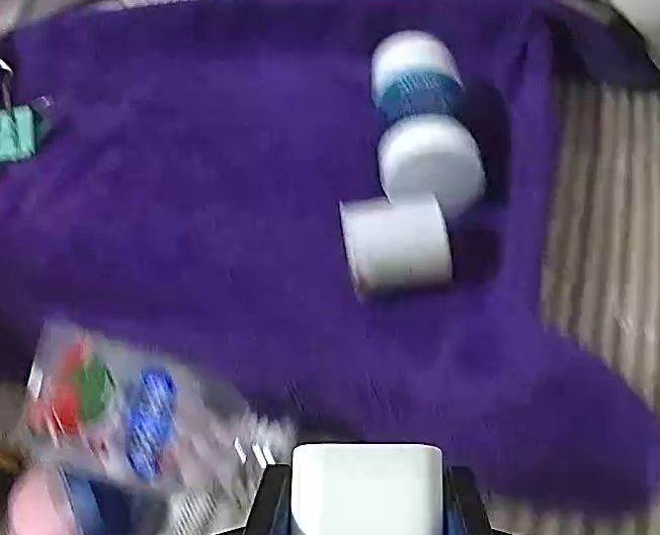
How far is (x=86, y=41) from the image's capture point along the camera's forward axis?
0.341m

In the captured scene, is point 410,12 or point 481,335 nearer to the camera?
point 481,335

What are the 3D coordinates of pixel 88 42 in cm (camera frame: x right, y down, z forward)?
(-14.6, -13.8, 34.1)

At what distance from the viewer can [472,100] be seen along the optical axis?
27.0 centimetres

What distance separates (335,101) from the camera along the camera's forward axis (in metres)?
0.286

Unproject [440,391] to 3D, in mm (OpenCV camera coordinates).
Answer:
(28, 31, 151)

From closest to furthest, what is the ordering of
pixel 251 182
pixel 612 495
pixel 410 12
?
pixel 612 495, pixel 251 182, pixel 410 12

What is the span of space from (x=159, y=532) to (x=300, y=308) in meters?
0.089

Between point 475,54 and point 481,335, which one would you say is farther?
point 475,54

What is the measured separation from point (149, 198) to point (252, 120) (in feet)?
0.201

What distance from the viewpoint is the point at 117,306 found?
23.1cm

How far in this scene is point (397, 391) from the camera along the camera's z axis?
0.154 meters

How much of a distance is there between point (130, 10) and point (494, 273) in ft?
0.851

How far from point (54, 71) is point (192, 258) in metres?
0.200

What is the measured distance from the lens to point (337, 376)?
0.159 meters

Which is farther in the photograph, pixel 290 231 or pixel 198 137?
pixel 198 137

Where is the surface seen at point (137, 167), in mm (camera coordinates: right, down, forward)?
(-91, -48, 283)

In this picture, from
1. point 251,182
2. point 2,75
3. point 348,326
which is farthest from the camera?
point 2,75

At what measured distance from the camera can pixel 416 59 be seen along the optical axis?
0.239m

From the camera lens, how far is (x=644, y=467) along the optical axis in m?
0.154

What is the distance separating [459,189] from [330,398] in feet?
0.311

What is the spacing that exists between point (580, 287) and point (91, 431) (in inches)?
6.60

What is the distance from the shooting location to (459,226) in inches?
8.93
